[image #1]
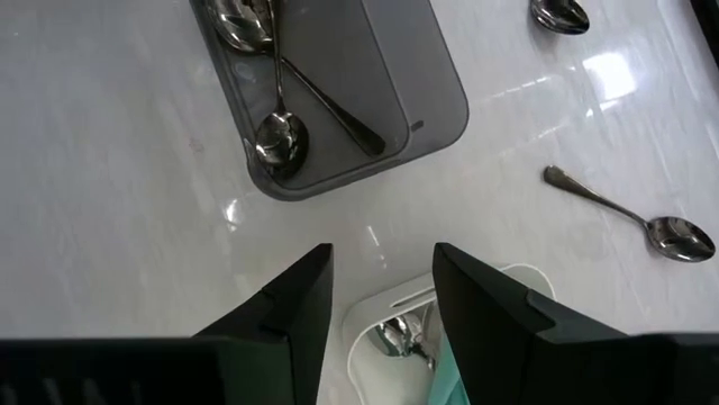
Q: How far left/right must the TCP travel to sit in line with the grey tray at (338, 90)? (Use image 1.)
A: 2.7 cm left.
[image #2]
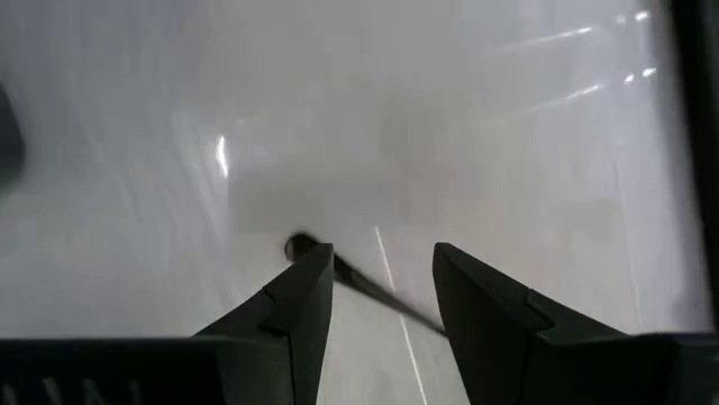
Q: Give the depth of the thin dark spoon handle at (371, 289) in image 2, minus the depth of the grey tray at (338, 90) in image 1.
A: -9.1 cm.
